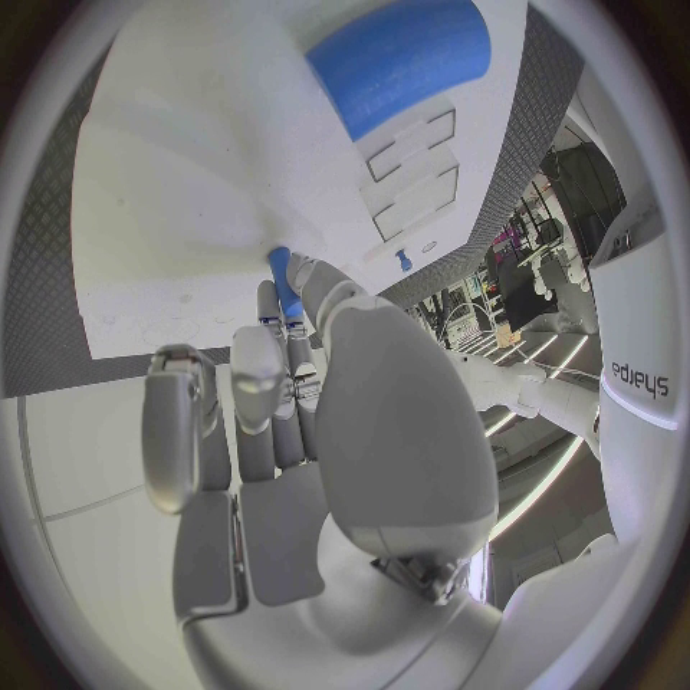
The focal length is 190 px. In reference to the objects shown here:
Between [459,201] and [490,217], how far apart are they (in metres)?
0.137

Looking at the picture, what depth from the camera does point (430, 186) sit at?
0.359ft

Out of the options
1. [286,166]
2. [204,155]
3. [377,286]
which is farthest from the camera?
[377,286]

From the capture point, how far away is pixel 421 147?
8.5 centimetres

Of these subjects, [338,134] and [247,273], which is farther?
[247,273]

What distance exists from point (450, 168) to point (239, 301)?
206 mm

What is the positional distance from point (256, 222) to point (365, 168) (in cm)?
7.4

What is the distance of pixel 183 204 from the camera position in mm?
70

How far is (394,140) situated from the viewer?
0.259 ft

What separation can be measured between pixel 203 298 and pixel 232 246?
61 millimetres

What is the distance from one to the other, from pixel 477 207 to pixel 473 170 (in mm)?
87

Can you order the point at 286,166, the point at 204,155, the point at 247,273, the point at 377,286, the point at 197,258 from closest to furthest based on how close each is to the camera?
the point at 204,155, the point at 286,166, the point at 197,258, the point at 247,273, the point at 377,286

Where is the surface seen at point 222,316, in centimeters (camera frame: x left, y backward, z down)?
(13.0, -19.4, -2.5)

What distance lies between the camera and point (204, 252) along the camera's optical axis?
0.104 meters

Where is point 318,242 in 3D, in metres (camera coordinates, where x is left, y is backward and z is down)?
(0.016, -0.153, -0.068)

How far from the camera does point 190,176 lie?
61 mm

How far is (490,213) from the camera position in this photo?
0.704 feet

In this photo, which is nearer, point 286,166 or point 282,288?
point 286,166

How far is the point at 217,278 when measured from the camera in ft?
0.436

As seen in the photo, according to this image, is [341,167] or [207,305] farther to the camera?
[207,305]

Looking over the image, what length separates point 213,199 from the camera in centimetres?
7.8

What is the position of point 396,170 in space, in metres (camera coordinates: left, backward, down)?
(-0.036, -0.097, -0.085)

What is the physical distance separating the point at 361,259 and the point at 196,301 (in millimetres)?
171
